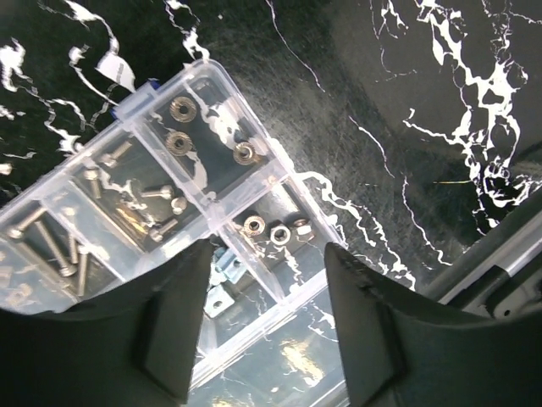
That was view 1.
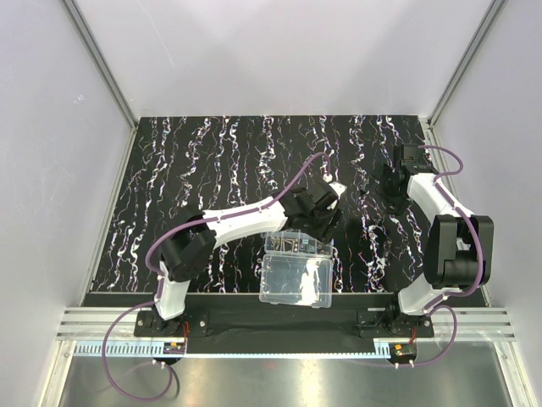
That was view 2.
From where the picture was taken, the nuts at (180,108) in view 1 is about 0.18 metres away.
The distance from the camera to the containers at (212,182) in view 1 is 0.20 metres.
